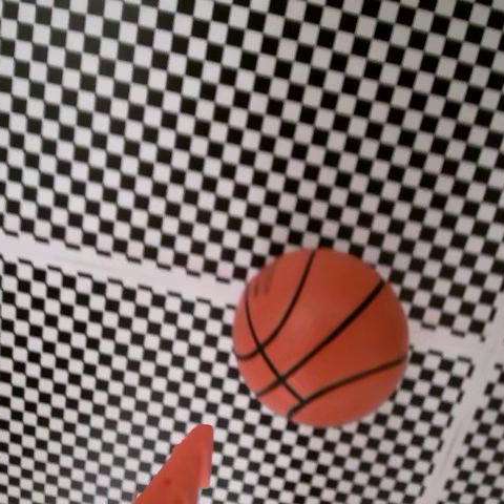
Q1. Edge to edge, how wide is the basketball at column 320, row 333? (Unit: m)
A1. 0.06

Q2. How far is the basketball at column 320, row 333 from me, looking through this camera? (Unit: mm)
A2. 111

